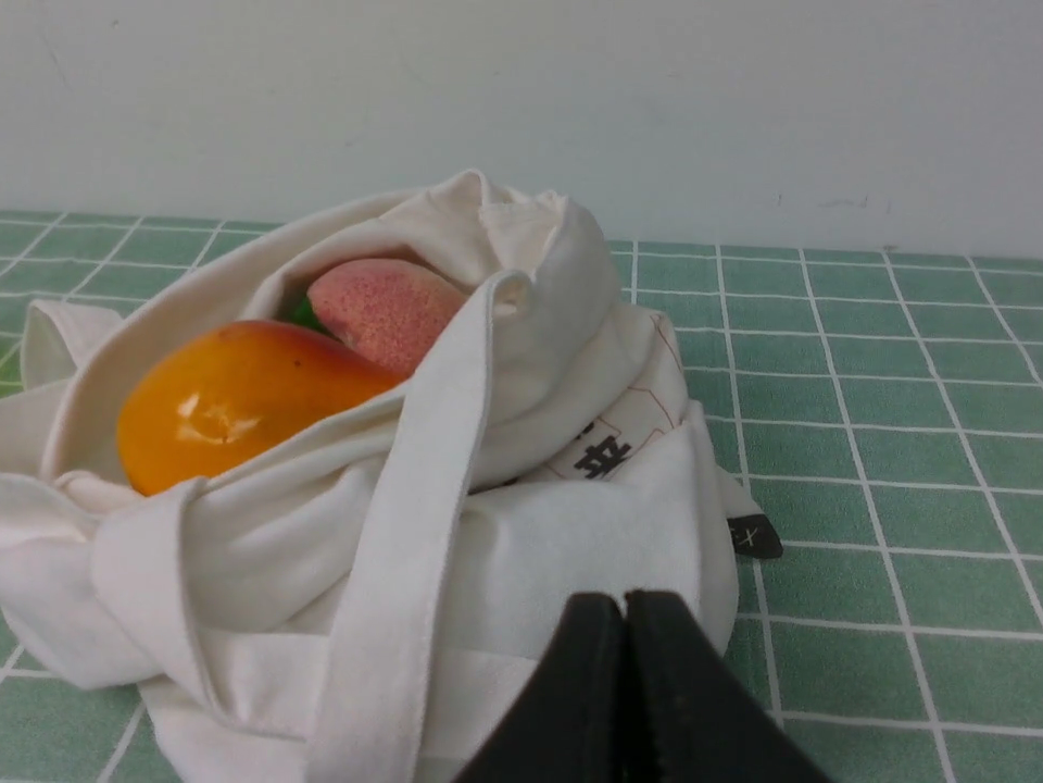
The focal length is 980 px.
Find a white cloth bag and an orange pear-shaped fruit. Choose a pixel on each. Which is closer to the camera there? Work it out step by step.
White cloth bag: pixel (550, 545), depth ≈ 25.1 cm
Orange pear-shaped fruit: pixel (234, 397), depth ≈ 28.1 cm
Depths: 25.1 < 28.1
Closer: white cloth bag
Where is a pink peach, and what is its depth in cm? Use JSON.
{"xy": [387, 311], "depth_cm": 34.6}
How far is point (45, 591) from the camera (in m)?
0.26
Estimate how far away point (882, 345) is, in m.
0.50
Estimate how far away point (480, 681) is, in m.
0.23
